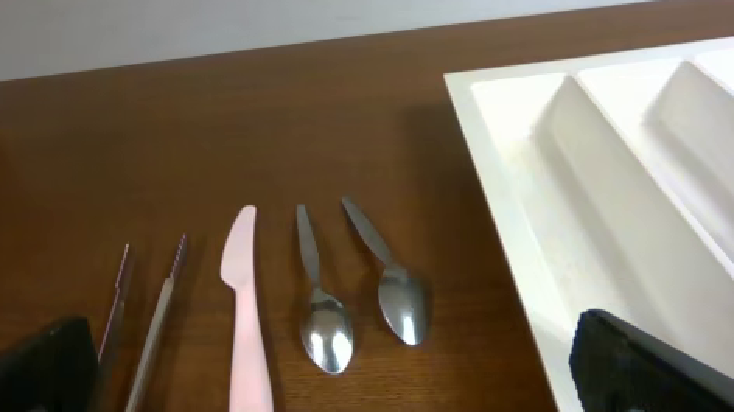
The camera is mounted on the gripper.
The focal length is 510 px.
how far r the fingers from the small spoon seen at column 327, row 331
A: 4.8 inches
B: 7.2 inches
Answer:
B
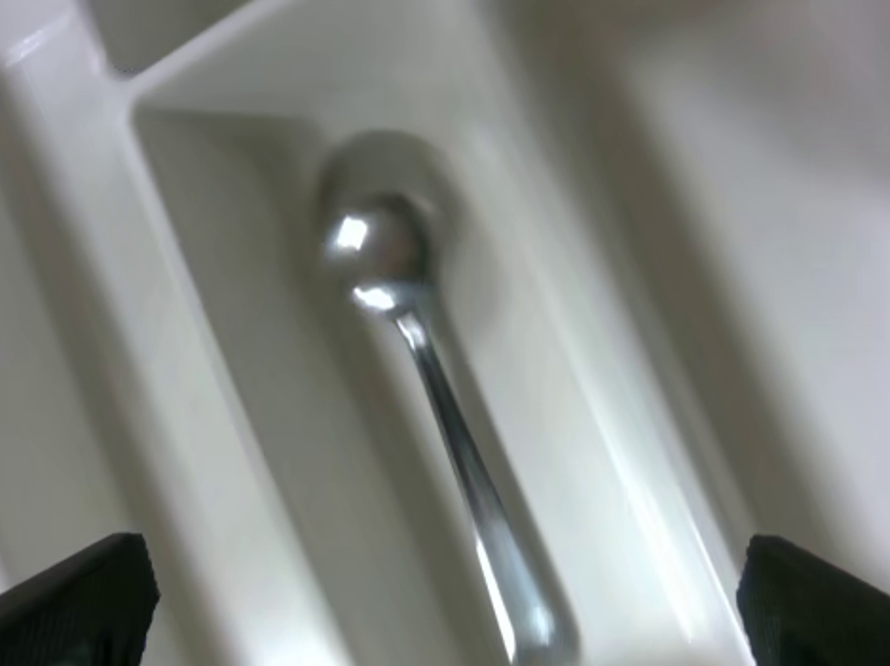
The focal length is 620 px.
how far r the fingers from the spoon
A: 1.6 inches
B: 4.9 inches
C: 2.8 inches
Answer:
B
